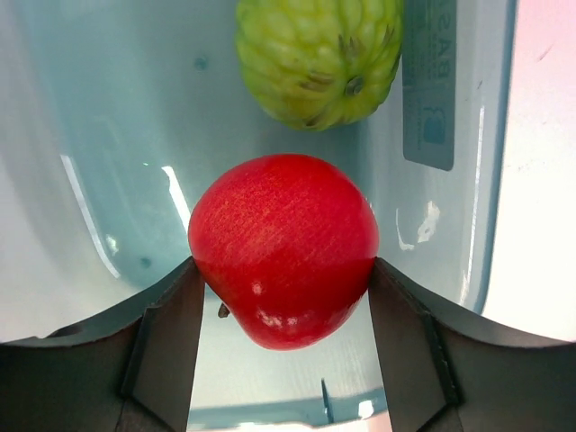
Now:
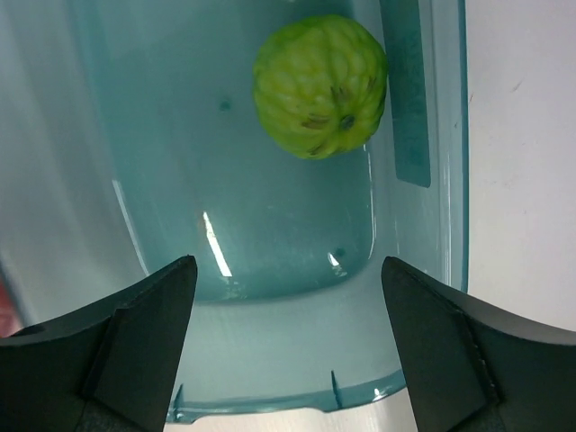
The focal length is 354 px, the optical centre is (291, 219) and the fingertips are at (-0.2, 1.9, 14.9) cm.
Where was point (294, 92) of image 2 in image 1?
[291, 41]
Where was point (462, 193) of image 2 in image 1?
[492, 178]
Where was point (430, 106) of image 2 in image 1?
[462, 67]
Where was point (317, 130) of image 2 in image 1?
[317, 92]
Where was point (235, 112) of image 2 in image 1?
[213, 71]
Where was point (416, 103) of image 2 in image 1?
[440, 64]
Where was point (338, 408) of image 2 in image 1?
[329, 422]
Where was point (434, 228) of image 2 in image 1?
[452, 219]
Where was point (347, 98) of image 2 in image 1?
[358, 53]
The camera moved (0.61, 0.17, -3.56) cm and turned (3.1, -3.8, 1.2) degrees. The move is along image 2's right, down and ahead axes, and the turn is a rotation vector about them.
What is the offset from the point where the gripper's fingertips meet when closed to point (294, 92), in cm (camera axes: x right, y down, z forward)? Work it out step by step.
Match in image 1: (291, 41)
Lens distortion: small
Corrected for the turn = (291, 41) rotated by (-3.1, 3.8, -1.2) degrees = (311, 64)
Shift in y = 64 - 92 = -28 px
Pixels from centre = 64 - 219 = -155 px
Depth = (focal length · move down - pixels from centre · move ahead) / shift = (354 · 0.17 - (-155) · (-3.56)) / (-28) = (60.18 - 551.8) / (-28) = -491.62 / (-28) = 17.6 cm
Right of the camera = (x - centre x) · depth / focal length = (294 - 291) · 17.6 / 354 = 0.1 cm
Down from the camera = (y - centre y) · depth / focal length = (92 - 219) · 17.6 / 354 = -6.3 cm
From the fingertips = (right, down, depth) - fingertips = (0.1, -6.3, 17.6) - (-0.2, 1.9, 14.9) = (0.3, -8.2, 2.7) cm
Would the fingertips close on that exact spot? no
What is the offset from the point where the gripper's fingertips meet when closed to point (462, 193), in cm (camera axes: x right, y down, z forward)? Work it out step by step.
Match in image 1: (492, 178)
Lens distortion: small
Corrected for the turn = (492, 178) rotated by (-3.1, 3.8, -1.2) degrees = (522, 191)
Shift in x = 522 - 462 = 60 px
Pixels from centre = 522 - 291 = 231 px
Depth = (focal length · move right - pixels from centre · move ahead) / shift = (354 · 0.61 - 231 · (-3.56)) / 60 = (215.94 - (-822.36)) / 60 = 1038.3 / 60 = 17.3 cm
Right of the camera = (x - centre x) · depth / focal length = (462 - 291) · 17.3 / 354 = 8.4 cm
Down from the camera = (y - centre y) · depth / focal length = (193 - 219) · 17.3 / 354 = -1.3 cm
From the fingertips = (right, down, depth) - fingertips = (8.4, -1.3, 17.3) - (-0.2, 1.9, 14.9) = (8.6, -3.2, 2.4) cm
Would the fingertips close on that exact spot? no
